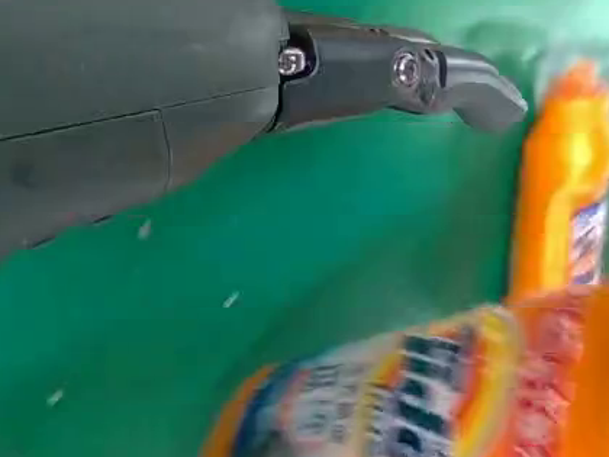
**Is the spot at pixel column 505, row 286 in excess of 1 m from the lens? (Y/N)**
N.

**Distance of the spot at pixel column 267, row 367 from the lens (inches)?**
Somewhere near 13.0 in.

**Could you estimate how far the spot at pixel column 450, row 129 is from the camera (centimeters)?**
Its depth is about 38.6 cm.

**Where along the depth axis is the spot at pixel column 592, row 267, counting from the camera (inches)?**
The spot at pixel column 592, row 267 sits about 18.2 in away.

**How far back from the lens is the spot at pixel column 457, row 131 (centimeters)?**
The depth is 39.2 cm.

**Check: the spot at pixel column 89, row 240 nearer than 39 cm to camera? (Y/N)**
Y.

